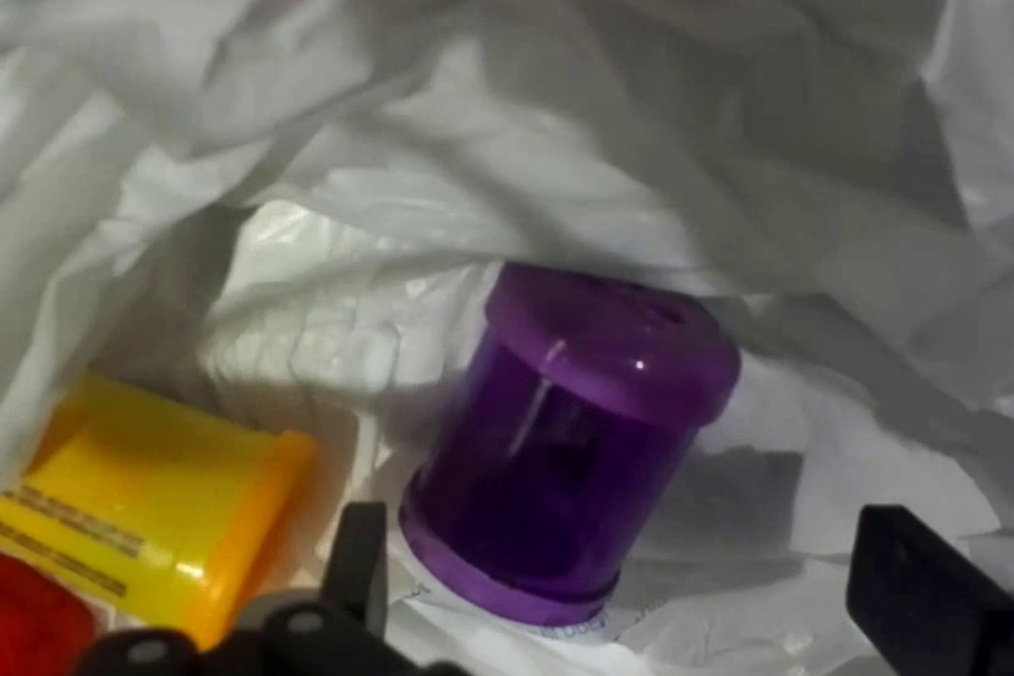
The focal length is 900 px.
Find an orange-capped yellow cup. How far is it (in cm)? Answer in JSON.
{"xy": [153, 501], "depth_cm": 16.0}
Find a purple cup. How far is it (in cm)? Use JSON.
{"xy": [604, 363], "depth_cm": 14.1}
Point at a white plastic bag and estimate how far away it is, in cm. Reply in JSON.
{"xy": [866, 153], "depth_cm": 9.1}
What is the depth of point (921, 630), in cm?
13.8
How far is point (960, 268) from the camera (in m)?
0.10
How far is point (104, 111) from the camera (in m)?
0.10
